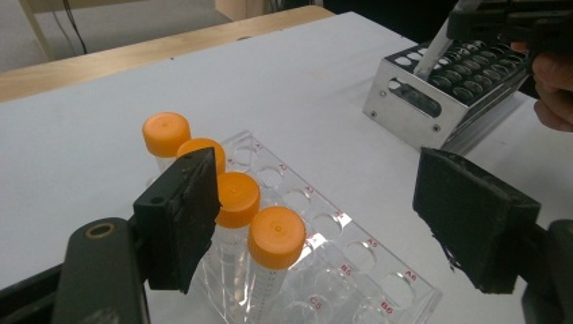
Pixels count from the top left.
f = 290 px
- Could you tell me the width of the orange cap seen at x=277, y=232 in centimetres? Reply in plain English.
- Approximately 2.0 centimeters.
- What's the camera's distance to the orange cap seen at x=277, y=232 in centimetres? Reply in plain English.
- Around 10.4 centimeters.
